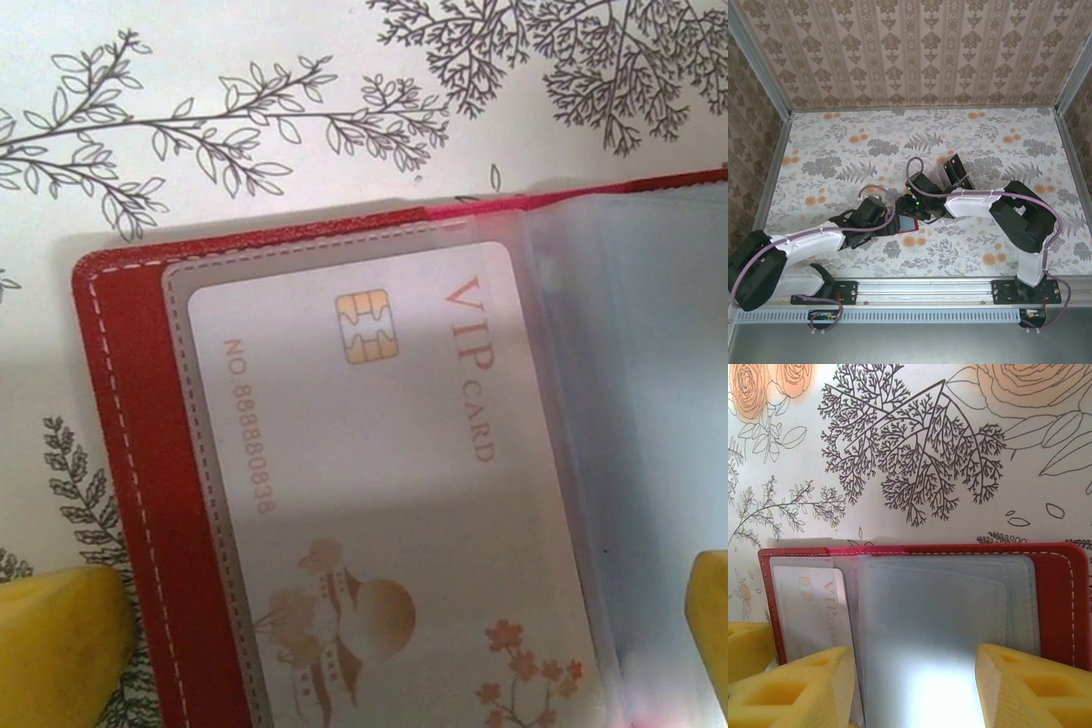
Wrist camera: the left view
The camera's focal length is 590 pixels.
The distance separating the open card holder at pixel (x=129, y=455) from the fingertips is 1.8 inches.
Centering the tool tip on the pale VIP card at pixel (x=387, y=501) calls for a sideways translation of 0.1 inches to the left.
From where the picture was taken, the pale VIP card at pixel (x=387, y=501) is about 3.7 inches away.
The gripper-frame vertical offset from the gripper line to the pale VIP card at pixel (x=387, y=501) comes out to 0.4 inches up.
